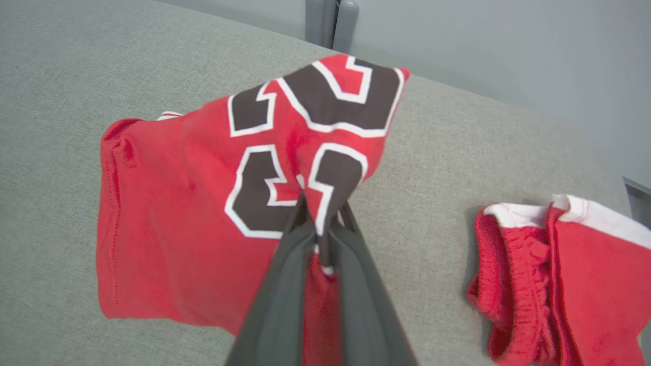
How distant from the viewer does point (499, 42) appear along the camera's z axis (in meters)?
0.448

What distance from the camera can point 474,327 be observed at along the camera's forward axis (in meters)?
0.200

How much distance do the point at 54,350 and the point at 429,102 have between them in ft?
1.309

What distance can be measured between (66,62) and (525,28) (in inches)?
25.64

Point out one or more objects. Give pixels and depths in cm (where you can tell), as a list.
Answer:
- garment [194, 203]
- white waistband [597, 218]: 18.8 cm

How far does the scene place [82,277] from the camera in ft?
0.605

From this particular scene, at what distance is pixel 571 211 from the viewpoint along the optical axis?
185 millimetres

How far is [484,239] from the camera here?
205 mm

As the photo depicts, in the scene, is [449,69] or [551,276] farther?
[449,69]

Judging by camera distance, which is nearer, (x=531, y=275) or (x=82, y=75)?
(x=531, y=275)

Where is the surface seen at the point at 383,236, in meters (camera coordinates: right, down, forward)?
(0.052, 0.049, 0.214)

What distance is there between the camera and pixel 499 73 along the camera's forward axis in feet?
1.640

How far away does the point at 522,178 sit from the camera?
0.825 feet

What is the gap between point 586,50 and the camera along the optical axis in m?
0.401

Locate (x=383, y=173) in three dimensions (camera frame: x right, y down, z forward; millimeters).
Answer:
(56, -6, 233)

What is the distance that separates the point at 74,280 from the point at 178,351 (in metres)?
0.099

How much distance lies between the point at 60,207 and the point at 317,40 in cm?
53.4

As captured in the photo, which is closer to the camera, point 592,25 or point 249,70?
point 249,70
